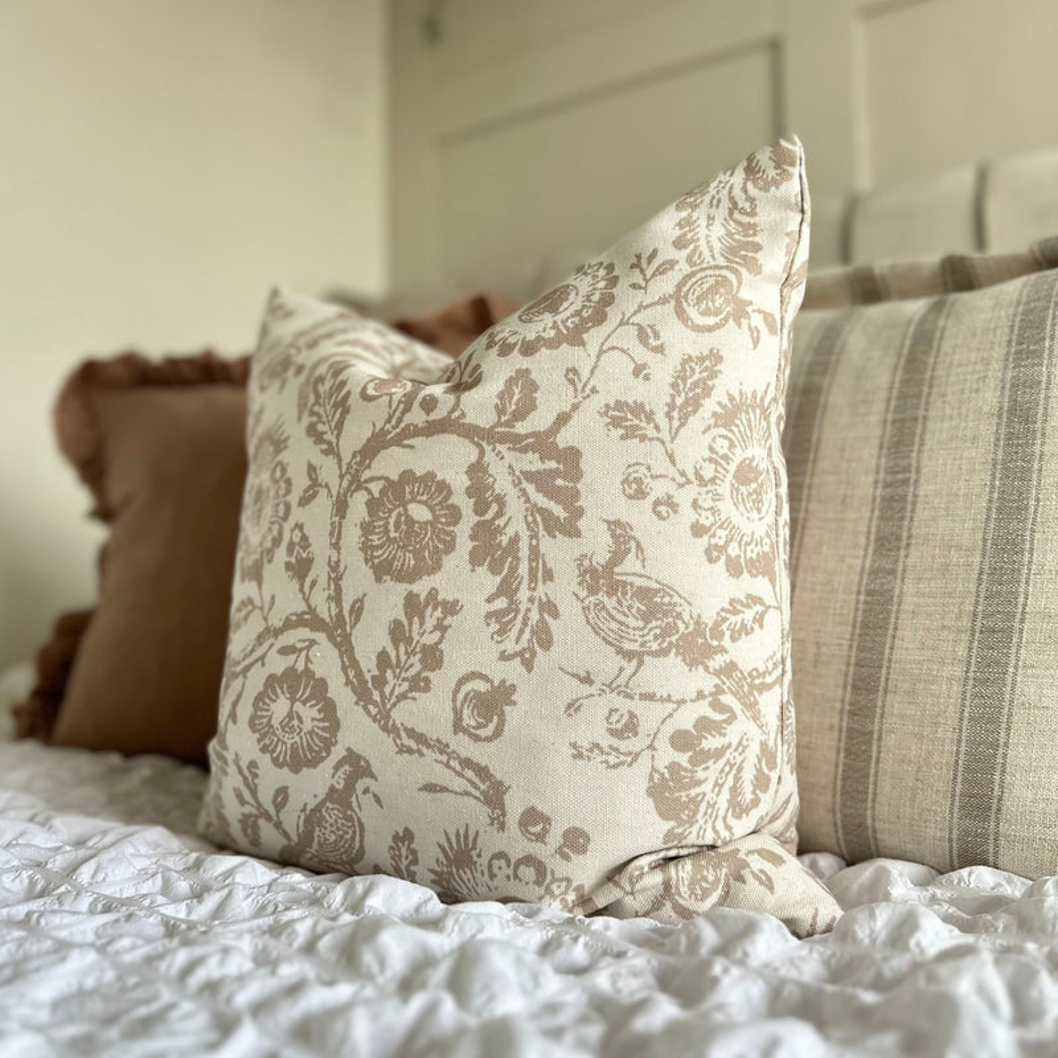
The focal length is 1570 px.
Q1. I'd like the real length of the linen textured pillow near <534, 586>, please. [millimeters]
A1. 498 millimeters

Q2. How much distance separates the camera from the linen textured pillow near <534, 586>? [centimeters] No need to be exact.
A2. 93 centimeters

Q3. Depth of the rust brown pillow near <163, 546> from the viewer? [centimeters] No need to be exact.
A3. 137 centimeters

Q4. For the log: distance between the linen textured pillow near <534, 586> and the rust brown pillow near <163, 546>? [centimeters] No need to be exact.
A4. 54 centimeters

